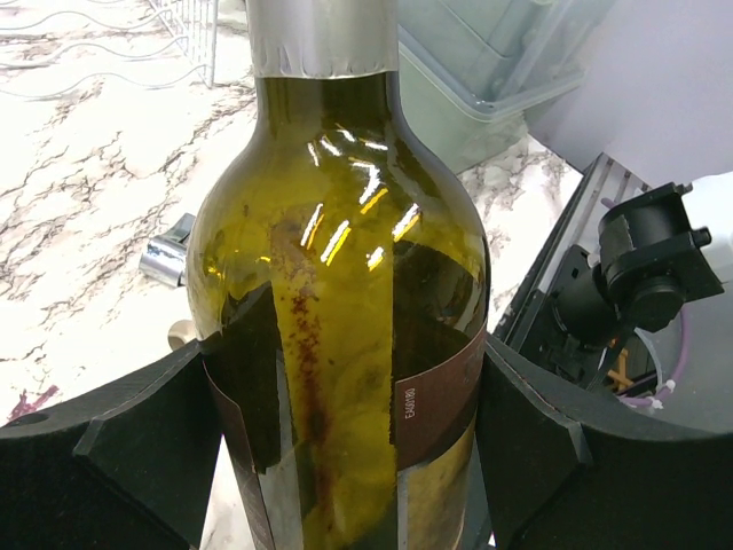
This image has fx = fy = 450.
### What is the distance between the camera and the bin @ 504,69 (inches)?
14.1in

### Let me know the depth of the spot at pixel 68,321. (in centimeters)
28.7cm

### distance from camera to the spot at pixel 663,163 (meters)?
0.588m

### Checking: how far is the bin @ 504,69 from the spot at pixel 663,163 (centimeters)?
36.3cm

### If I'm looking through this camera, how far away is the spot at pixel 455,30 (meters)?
0.364m

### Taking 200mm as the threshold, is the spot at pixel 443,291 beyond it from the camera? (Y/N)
N

